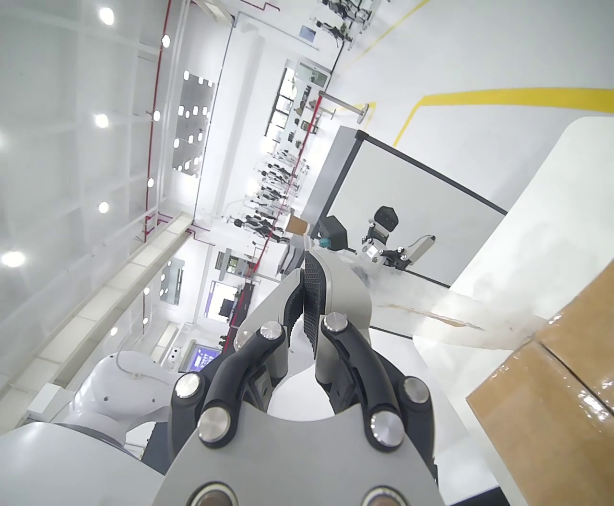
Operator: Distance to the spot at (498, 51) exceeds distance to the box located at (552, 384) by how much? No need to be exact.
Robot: by 1140 millimeters
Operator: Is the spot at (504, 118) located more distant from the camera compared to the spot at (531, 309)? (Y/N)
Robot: Y
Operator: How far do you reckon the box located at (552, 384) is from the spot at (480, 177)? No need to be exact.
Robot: Roughly 1421 millimeters in a straight line.
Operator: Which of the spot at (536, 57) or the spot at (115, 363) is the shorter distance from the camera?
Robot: The spot at (115, 363) is closest.
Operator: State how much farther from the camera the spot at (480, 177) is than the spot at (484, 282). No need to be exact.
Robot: It's 769 millimeters farther away.
